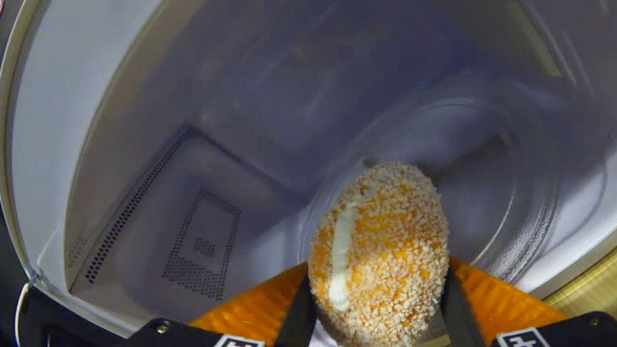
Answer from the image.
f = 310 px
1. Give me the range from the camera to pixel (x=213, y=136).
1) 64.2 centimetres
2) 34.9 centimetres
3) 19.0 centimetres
2
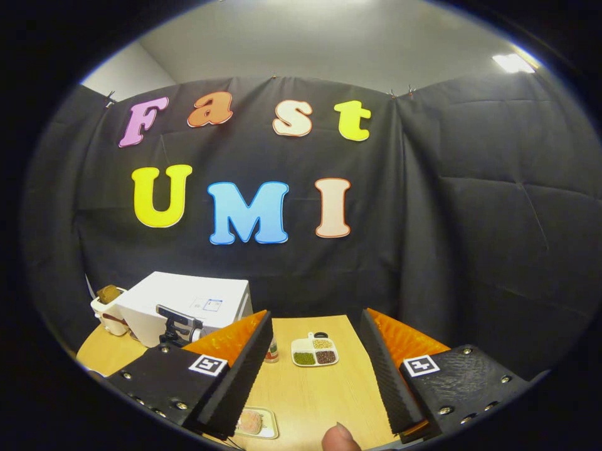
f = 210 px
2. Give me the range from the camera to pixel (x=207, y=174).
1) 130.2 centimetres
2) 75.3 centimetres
2
